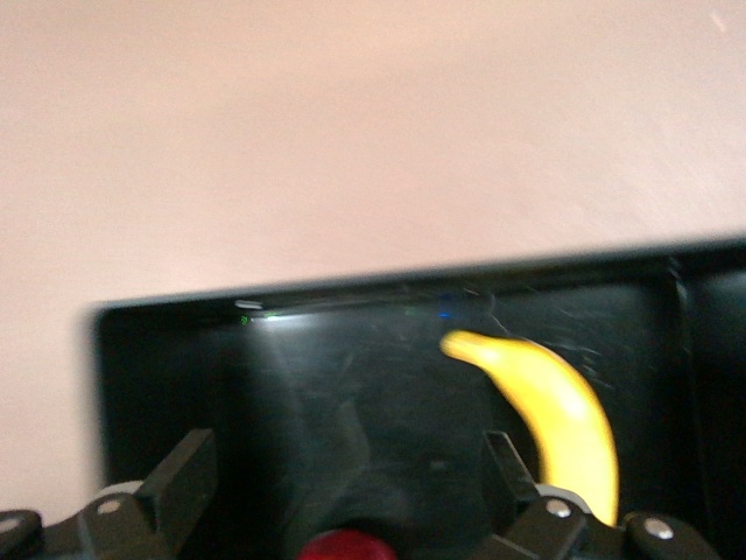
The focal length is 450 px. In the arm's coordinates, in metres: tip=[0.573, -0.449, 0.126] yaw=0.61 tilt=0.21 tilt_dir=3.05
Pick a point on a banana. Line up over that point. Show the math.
Banana: pixel (555, 401)
Where the gripper would land: (393, 391)
Gap right in the image ~ 0.093 m
Gap up in the image ~ -0.001 m
Image right, in the arm's axes = (cos(yaw), sin(yaw)) = (cos(0.61), sin(0.61)) = (0.820, 0.573)
Image up, in the arm's axes = (-sin(yaw), cos(yaw)) = (-0.573, 0.820)
Move = gap right * image right + gap up * image up = 0.093 * (0.820, 0.573) + (-0.001) * (-0.573, 0.820) = (0.077, 0.052) m
Goal = tip + move = (0.573, -0.449) + (0.077, 0.052) = (0.650, -0.397) m
Distance to move = sqrt(0.077**2 + 0.052**2) = 0.093 m
Lined up already (within 0.02 m)? 0.093 >= 0.02, so no
